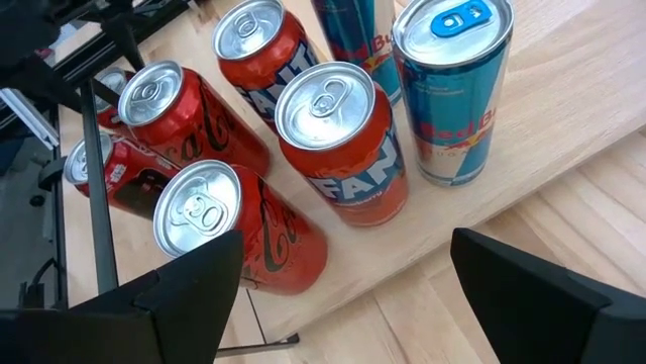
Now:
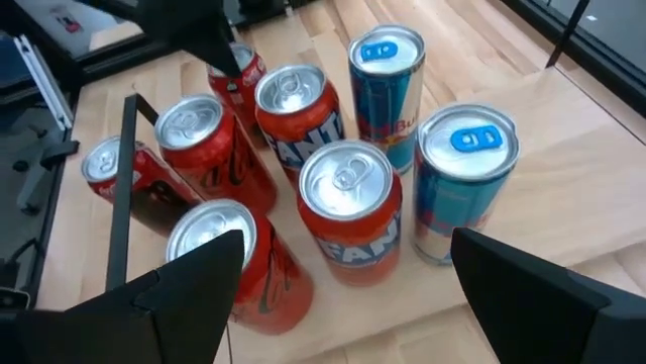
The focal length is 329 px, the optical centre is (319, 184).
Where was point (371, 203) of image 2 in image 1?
[358, 124]
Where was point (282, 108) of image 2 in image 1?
[243, 52]
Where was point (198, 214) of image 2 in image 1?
[178, 183]
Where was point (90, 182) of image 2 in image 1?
[77, 185]
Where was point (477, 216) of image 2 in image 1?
[481, 113]
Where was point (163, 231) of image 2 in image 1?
hidden
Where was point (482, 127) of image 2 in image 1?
[466, 3]
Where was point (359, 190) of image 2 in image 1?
[342, 113]
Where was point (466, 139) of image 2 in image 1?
[449, 22]
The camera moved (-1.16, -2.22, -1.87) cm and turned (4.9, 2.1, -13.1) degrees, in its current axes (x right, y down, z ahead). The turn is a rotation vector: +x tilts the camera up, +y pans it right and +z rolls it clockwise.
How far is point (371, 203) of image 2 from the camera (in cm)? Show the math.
Match in image 1: (358, 124)
Lens distortion: small
With the camera's turn undone = (358, 124) rotated by (-4.9, -2.1, 13.1) degrees = (355, 161)
Disparity in y = 161 - 203 = -42 px
Pixels from centre = 161 - 184 = -23 px
Depth = (focal length × move down - pixels from centre × move ahead) / disparity = (329 × (-2.22) - (-23) × (-1.87)) / (-42) = (-730.38 - 43.01) / (-42) = -773.39 / (-42) = 18.4 cm
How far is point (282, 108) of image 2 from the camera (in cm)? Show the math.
Match in image 1: (243, 52)
Lens distortion: small
With the camera's turn undone = (243, 52) rotated by (-4.9, -2.1, 13.1) degrees = (261, 68)
Disparity in y = 68 - 108 = -40 px
Pixels from centre = 68 - 184 = -116 px
Depth = (focal length × move down - pixels from centre × move ahead) / disparity = (329 × (-2.22) - (-116) × (-1.87)) / (-40) = (-730.38 - 216.92) / (-40) = -947.3 / (-40) = 23.7 cm
